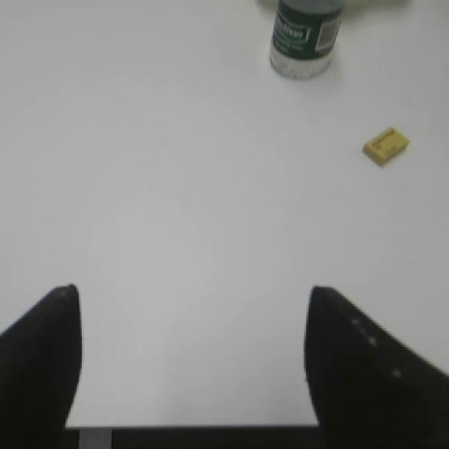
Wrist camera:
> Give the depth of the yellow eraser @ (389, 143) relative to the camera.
416 millimeters
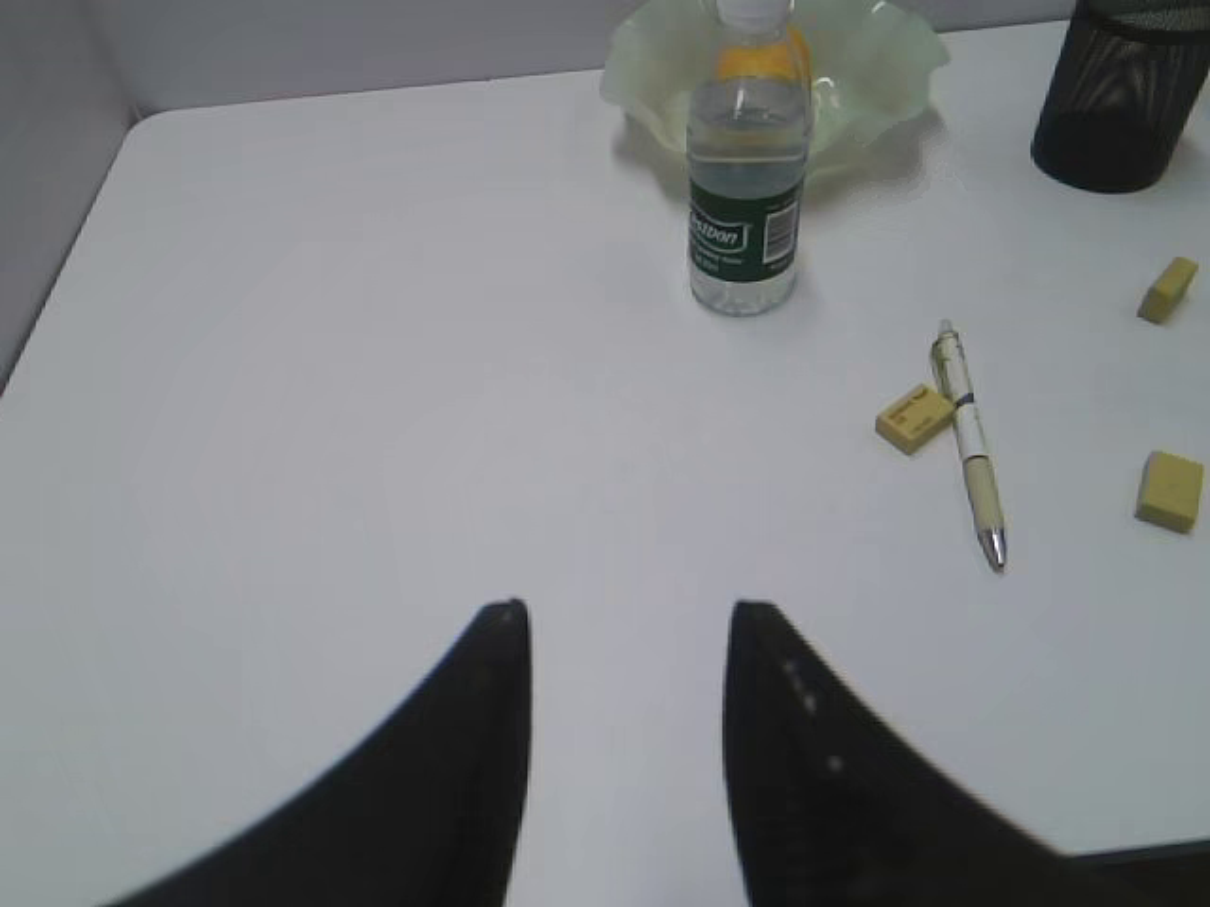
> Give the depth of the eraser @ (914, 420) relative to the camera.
436 millimeters
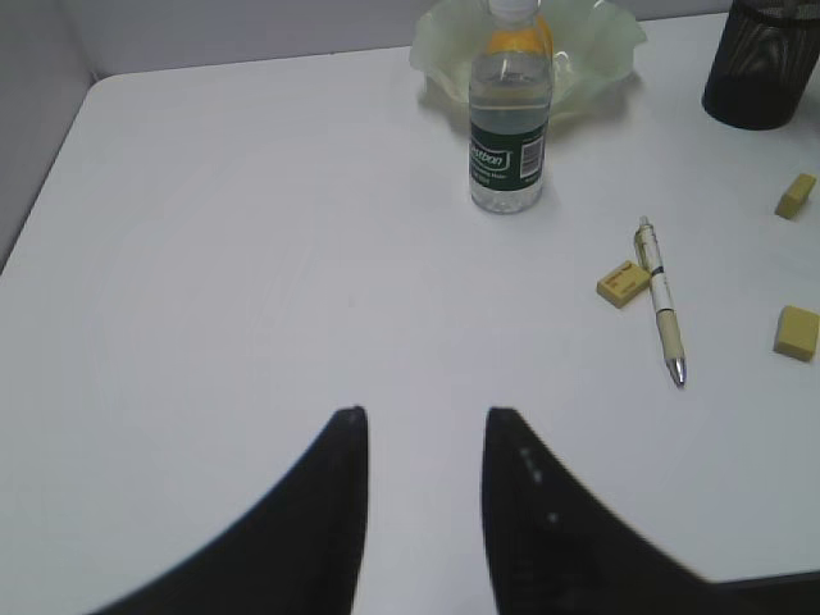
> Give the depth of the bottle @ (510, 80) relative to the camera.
427 millimeters
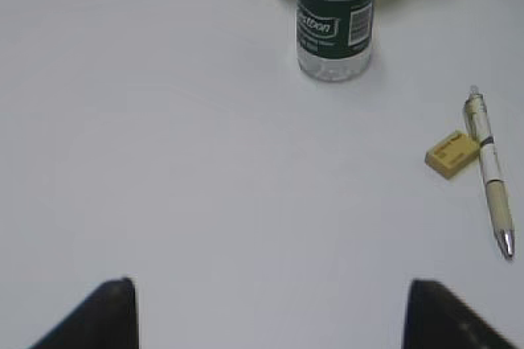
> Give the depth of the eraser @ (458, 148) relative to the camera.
444 millimeters
